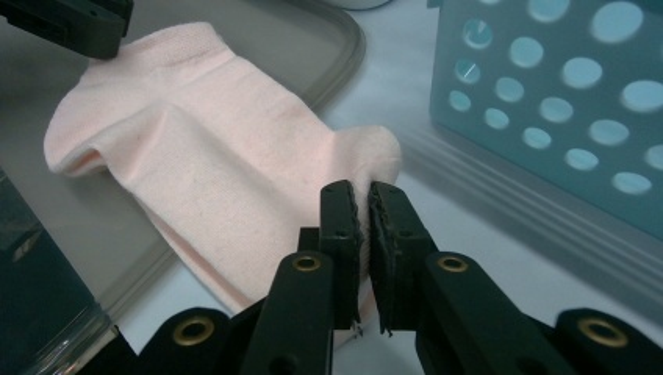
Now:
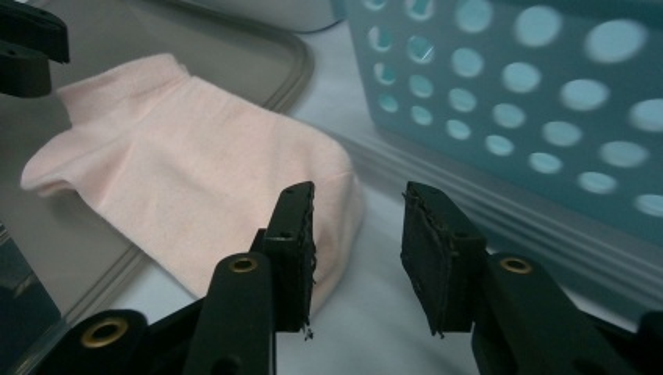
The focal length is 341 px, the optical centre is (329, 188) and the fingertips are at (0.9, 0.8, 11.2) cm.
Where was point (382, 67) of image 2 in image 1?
[466, 64]
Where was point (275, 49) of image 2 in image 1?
[325, 27]
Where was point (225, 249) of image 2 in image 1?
[270, 235]
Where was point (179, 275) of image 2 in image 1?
[215, 262]
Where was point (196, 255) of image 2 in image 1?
[236, 239]
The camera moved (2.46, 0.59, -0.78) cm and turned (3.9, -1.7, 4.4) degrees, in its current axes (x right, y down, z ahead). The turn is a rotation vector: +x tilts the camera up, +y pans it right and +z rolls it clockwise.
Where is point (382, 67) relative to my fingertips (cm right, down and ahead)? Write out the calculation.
In image 1: (466, 64)
Lens distortion: small
With the camera's turn undone = (466, 64) rotated by (-3.9, 1.7, -4.4) degrees = (466, 78)
Shift in x = 466 - 382 = 84 px
Pixels from centre = 466 - 329 = 137 px
Depth = (focal length * move right - pixels from centre * move ahead) / shift = (341 * 2.46 - 137 * (-0.78)) / 84 = (838.86 - (-106.86)) / 84 = 945.72 / 84 = 11.3 cm
Right of the camera = (x - centre x) * depth / focal length = (382 - 329) * 11.3 / 341 = 1.8 cm
Down from the camera = (y - centre y) * depth / focal length = (67 - 188) * 11.3 / 341 = -4.0 cm
Offset = (right, down, depth) - fingertips = (1.8, -4.0, 11.3) - (0.9, 0.8, 11.2) = (0.9, -4.8, 0.1) cm
Is that point where the fingertips would close? no
